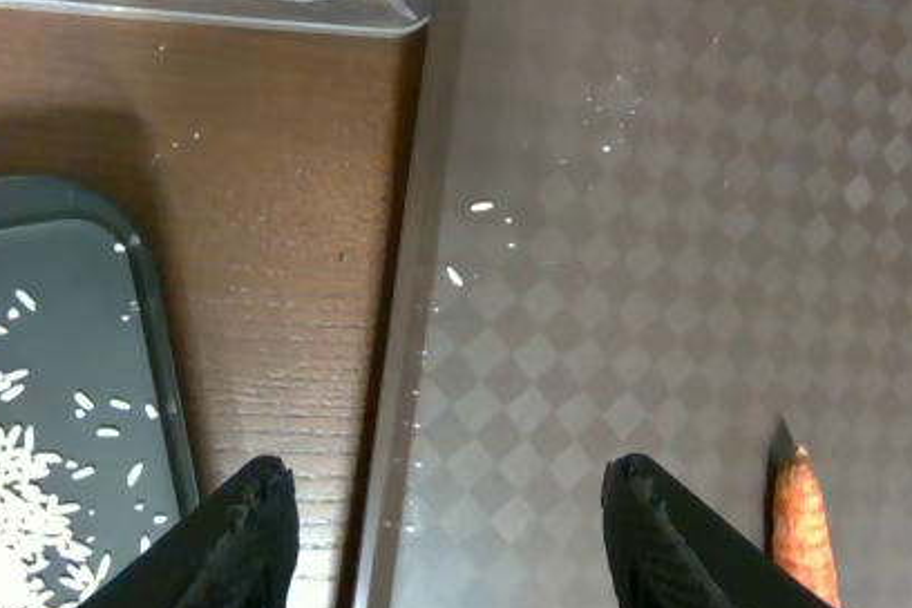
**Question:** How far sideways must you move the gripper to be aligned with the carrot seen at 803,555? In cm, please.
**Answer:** 12.4 to the right

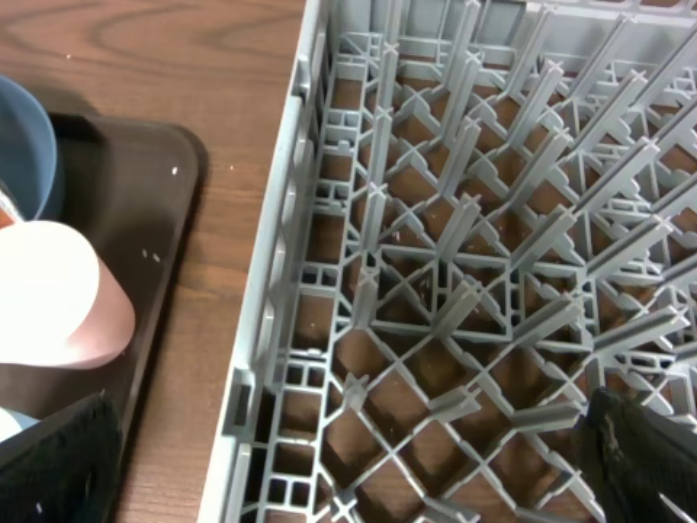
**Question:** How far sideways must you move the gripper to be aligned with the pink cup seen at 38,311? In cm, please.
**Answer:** 15.4 to the left

